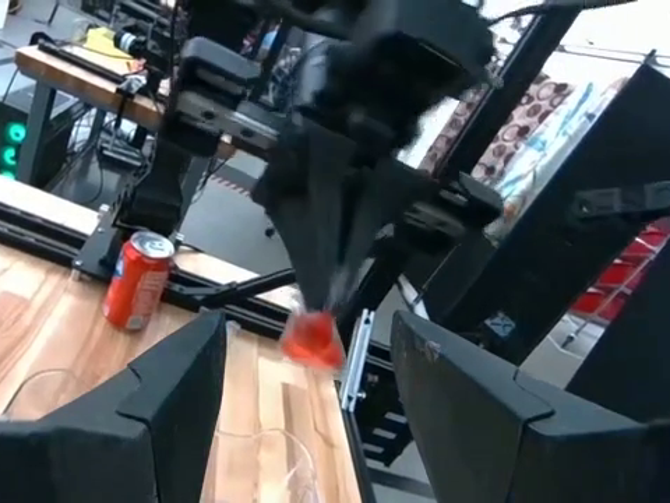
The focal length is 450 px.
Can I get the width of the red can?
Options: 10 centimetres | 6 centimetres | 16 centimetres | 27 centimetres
6 centimetres
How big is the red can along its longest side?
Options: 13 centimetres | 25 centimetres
13 centimetres
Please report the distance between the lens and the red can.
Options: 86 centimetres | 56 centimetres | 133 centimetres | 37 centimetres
56 centimetres
